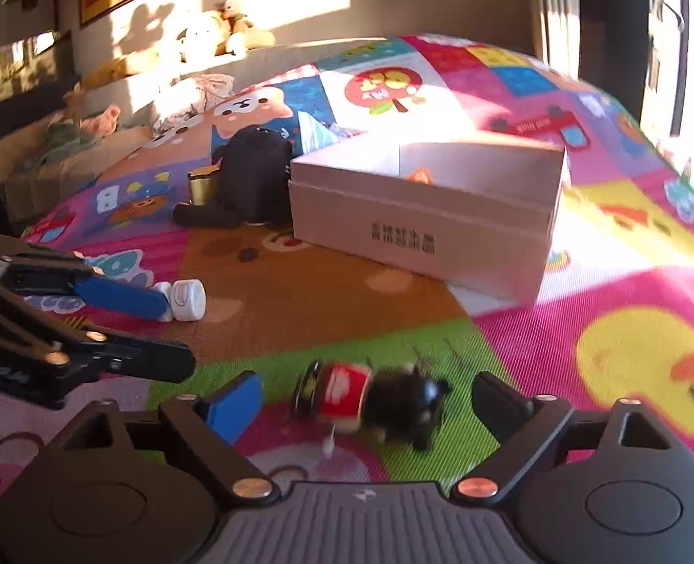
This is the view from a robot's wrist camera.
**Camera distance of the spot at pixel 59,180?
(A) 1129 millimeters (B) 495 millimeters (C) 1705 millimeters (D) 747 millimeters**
(A) 1129 millimeters

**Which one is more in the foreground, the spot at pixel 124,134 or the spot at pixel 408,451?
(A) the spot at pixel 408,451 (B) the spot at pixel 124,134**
(A) the spot at pixel 408,451

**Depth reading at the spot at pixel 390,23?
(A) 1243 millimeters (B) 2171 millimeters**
(A) 1243 millimeters

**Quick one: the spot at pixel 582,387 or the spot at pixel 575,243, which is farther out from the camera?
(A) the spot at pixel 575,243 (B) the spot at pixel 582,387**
(A) the spot at pixel 575,243

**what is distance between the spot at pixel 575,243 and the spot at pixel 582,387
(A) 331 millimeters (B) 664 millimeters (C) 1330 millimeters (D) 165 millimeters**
(D) 165 millimeters

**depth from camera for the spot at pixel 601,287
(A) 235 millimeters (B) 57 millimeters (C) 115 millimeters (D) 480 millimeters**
(A) 235 millimeters

